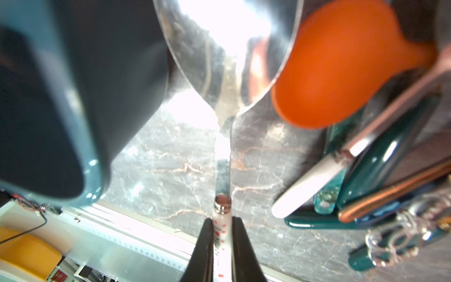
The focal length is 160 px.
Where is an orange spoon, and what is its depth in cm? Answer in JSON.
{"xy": [353, 49], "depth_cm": 5.4}
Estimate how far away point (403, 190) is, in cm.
8.4
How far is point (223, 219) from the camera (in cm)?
7.9
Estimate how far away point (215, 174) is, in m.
0.137
